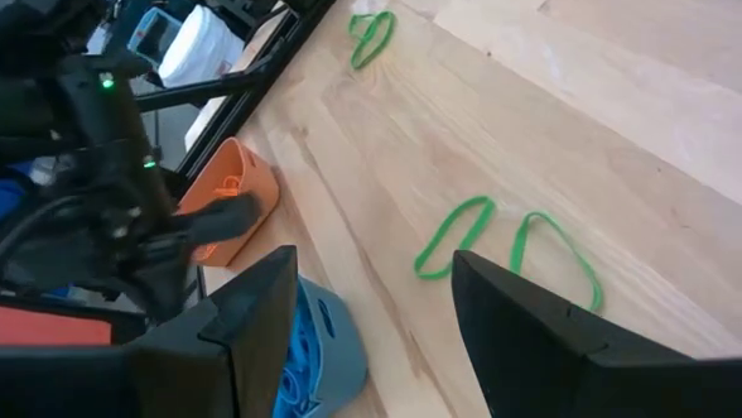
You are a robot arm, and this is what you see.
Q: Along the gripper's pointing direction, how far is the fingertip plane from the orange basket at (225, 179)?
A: 40.0 centimeters.
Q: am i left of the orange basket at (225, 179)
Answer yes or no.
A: No.
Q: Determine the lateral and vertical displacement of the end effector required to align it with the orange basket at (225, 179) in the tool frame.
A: Left 15.7 centimeters, down 11.2 centimeters.
